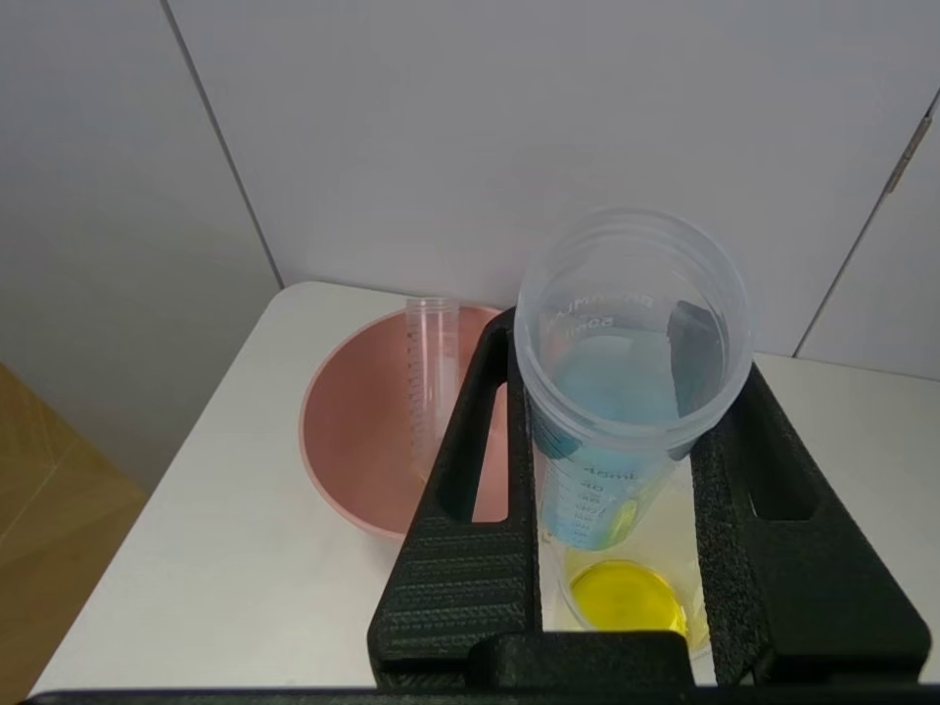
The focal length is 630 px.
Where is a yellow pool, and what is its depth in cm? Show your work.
Position in the image: (628, 600)
Edges: (571, 592), (679, 600)
Span in the image = √((679 - 571)² + (600 - 592)²) = 108 px
True span ≈ 6.1 cm
Depth = focal length × true span / span in the image = 630 × 6.1 / 108 = 35.6 cm
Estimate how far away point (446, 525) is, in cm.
7.9
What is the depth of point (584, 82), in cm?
33.1
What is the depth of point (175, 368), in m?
0.661
